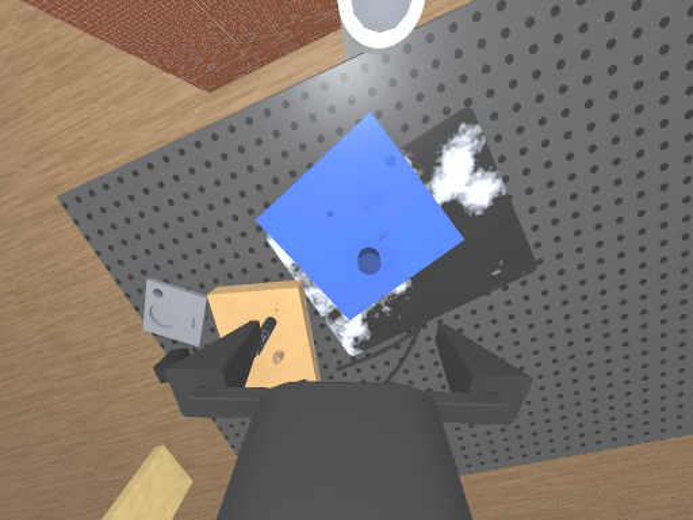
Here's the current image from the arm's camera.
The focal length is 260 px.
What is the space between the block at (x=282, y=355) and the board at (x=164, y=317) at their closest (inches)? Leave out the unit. 0.7
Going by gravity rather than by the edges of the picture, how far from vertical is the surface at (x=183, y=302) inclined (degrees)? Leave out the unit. 90
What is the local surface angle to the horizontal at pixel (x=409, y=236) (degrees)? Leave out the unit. 0
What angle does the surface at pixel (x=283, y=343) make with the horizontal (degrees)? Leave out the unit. 1
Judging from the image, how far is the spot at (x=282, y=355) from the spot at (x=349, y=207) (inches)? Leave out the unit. 9.7
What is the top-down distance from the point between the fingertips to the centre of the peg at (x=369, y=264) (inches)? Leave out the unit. 1.2
